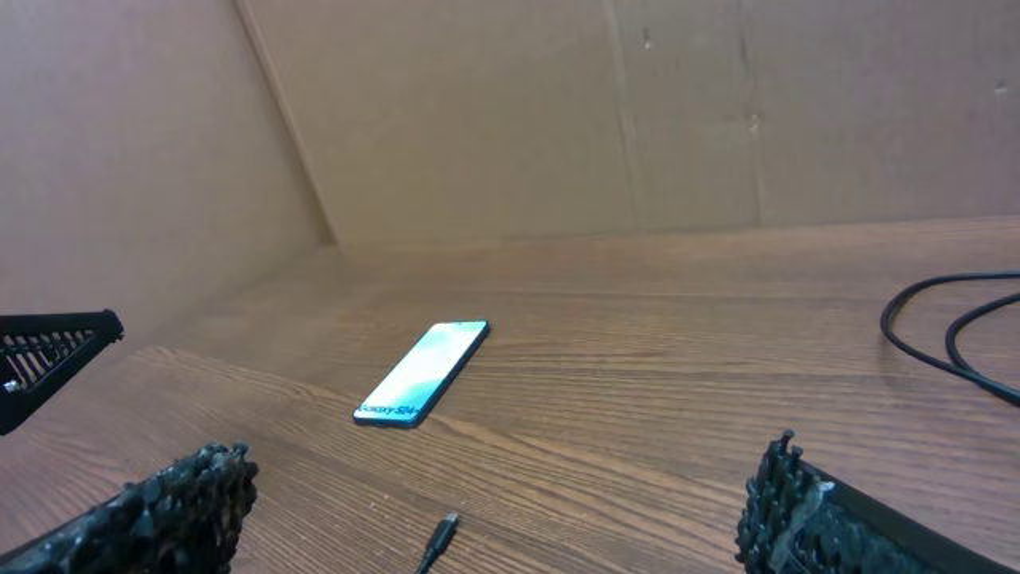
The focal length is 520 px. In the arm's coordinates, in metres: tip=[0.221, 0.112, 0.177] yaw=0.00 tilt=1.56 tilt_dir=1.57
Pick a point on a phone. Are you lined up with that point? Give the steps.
Phone: pixel (399, 405)
Going straight down, the gripper lands: below the picture
Gap right in the picture ≈ -0.154 m
Gap up in the picture ≈ 0.299 m
Picture right, in the arm's axes = (cos(yaw), sin(yaw)) = (cos(0.00), sin(0.00)) = (1.000, 0.000)
Picture up, in the arm's axes = (-sin(yaw), cos(yaw)) = (0.000, 1.000)
Move = gap right × picture right + gap up × picture up = -0.154 × (1.000, 0.000) + 0.299 × (0.000, 1.000) = (-0.154, 0.299) m
Goal = tip + move = (0.221, 0.112) + (-0.154, 0.299) = (0.067, 0.411) m
Distance to move = √((-0.154)² + 0.299²) = 0.336 m
Lined up (within 0.02 m)? 0.336 ≥ 0.02, so no
